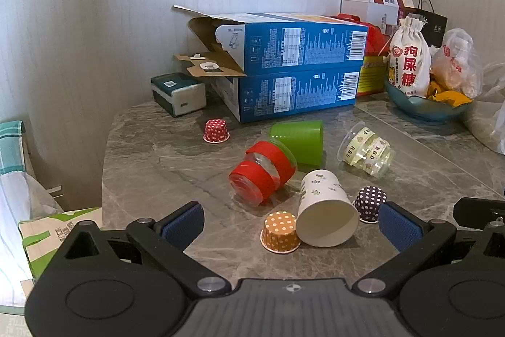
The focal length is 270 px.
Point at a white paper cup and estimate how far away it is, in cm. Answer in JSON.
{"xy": [327, 217], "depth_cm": 28.0}
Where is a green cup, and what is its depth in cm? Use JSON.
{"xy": [301, 137], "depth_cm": 40.2}
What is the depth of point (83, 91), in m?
0.529
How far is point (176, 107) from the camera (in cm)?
55.1
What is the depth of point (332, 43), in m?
0.552
